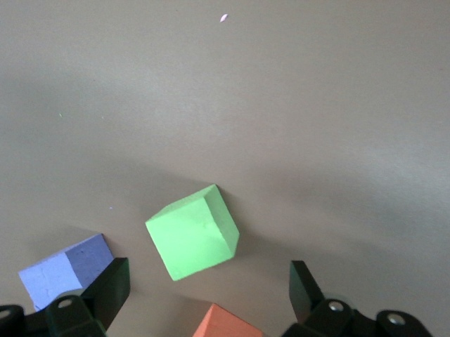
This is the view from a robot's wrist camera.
Going 3cm along the direction the fingers point: short of the green block located at <193, 232> still? yes
to reach the green block located at <193, 232> do the jaws go right? no
Please report the up or down distance, in the wrist camera image, between the gripper's pointing line and the green block located at <193, 232>. I need it in cm. up by 0.3cm
